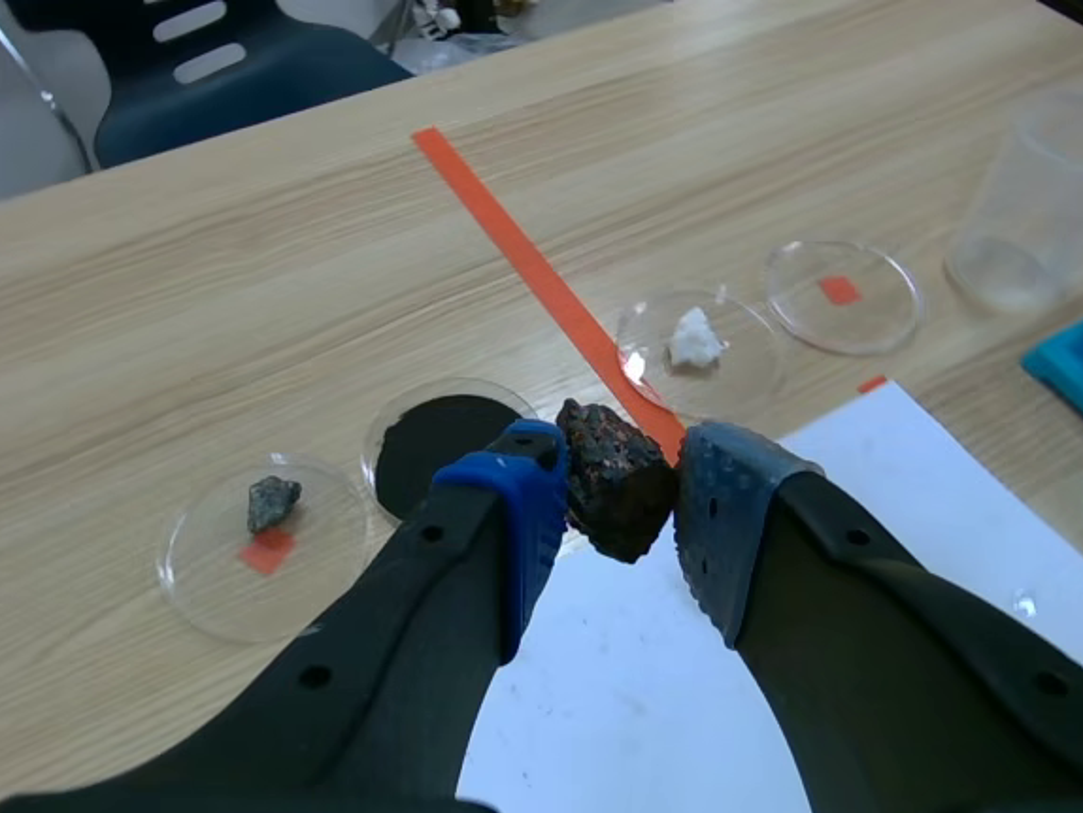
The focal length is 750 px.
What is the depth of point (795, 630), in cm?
11.0
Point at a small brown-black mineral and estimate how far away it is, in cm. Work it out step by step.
Location: (621, 476)
Opposite edges: (572, 524), (639, 431)
Span in the image = sqrt((639 - 572)^2 + (524 - 431)^2) = 115 px
Actual span: about 2.4 cm
Depth = focal length * actual span / span in the image = 750 * 2.4 / 115 = 15.7 cm
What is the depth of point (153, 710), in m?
0.299
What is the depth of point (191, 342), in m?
0.405
